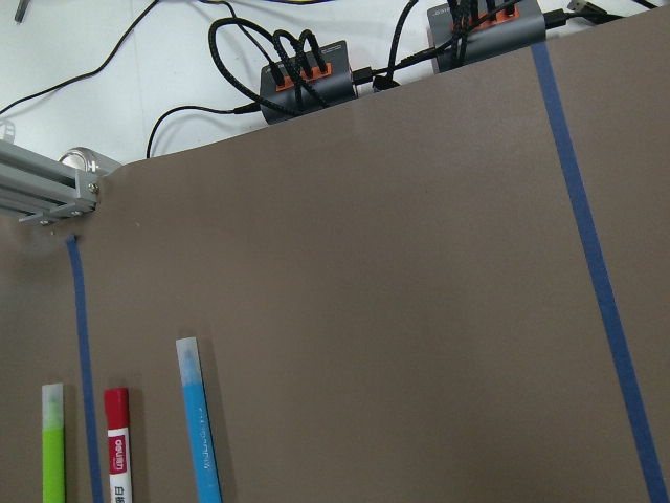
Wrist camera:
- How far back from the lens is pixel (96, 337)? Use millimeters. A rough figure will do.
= 407
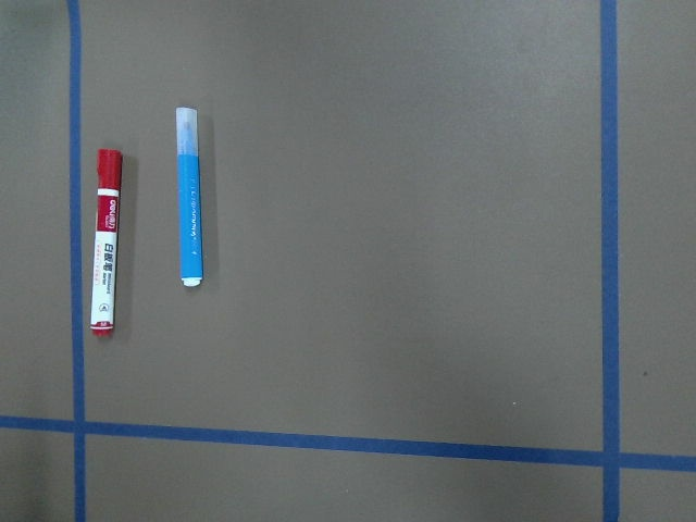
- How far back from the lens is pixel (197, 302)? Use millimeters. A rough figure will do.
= 384
